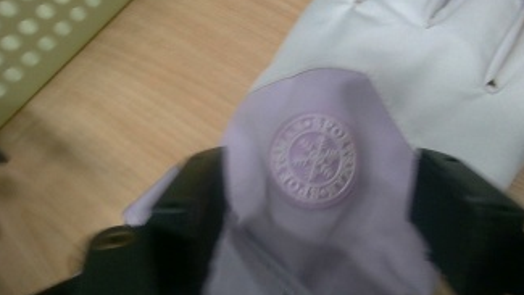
To reach the white-palmed glove starting at the round embossed lilac badge, which would be the wrong way to move in the image, right or left?
left

In the camera image, is it false that the round embossed lilac badge isn't on the white-palmed glove's left?
yes

